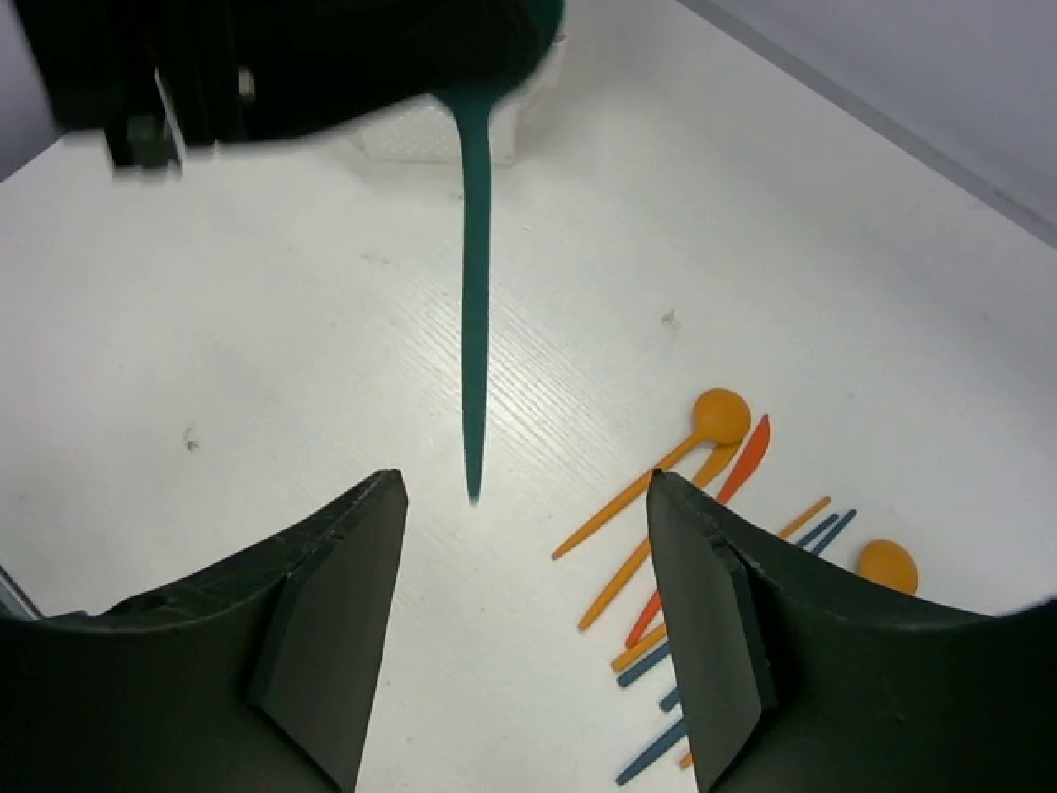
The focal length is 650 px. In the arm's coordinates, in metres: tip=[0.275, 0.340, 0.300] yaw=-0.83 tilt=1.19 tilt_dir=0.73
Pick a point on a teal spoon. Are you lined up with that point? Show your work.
Teal spoon: pixel (471, 103)
Where the gripper would land if lowered vertically: (519, 574)
Gap right in the image: about -0.012 m
Gap up in the image: about 0.084 m
Image right, in the arm's axes = (cos(yaw), sin(yaw)) = (cos(-0.83), sin(-0.83)) = (0.675, -0.738)
Image up, in the arm's axes = (-sin(yaw), cos(yaw)) = (0.738, 0.675)
Move = gap right * image right + gap up * image up = -0.012 * (0.675, -0.738) + 0.084 * (0.738, 0.675) = (0.054, 0.066) m
Target = tip + move = (0.275, 0.340) + (0.054, 0.066) = (0.329, 0.406) m
Distance to move = sqrt(0.054^2 + 0.066^2) = 0.085 m
Lined up (within 0.02 m)? 0.085 >= 0.02, so no
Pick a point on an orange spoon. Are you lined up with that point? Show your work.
Orange spoon: pixel (720, 412)
Where the gripper would land if lowered vertically: (519, 574)
Gap right in the image: about 0.142 m
Gap up in the image: about 0.109 m
Image right, in the arm's axes = (cos(yaw), sin(yaw)) = (cos(-0.83), sin(-0.83)) = (0.675, -0.738)
Image up, in the arm's axes = (-sin(yaw), cos(yaw)) = (0.738, 0.675)
Move = gap right * image right + gap up * image up = 0.142 * (0.675, -0.738) + 0.109 * (0.738, 0.675) = (0.176, -0.031) m
Target = tip + move = (0.275, 0.340) + (0.176, -0.031) = (0.451, 0.309) m
Distance to move = sqrt(0.176^2 + (-0.031)^2) = 0.179 m
Lined up (within 0.02 m)? 0.179 >= 0.02, so no
